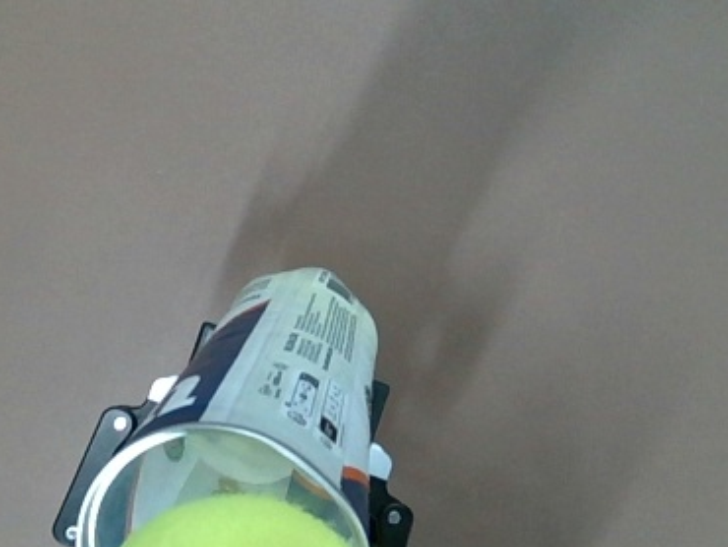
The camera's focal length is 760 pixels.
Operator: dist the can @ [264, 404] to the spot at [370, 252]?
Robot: Around 23.5 cm, point to point.
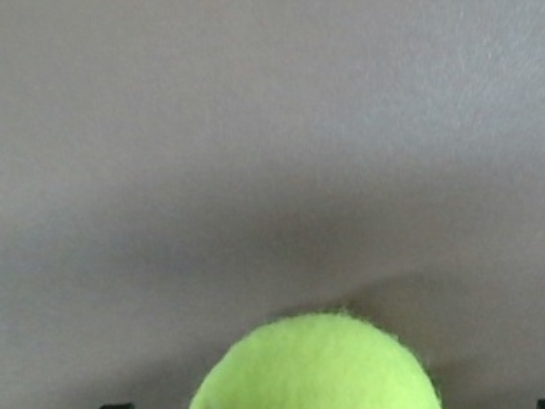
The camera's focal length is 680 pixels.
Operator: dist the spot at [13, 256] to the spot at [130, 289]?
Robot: Around 3.8 cm, point to point.
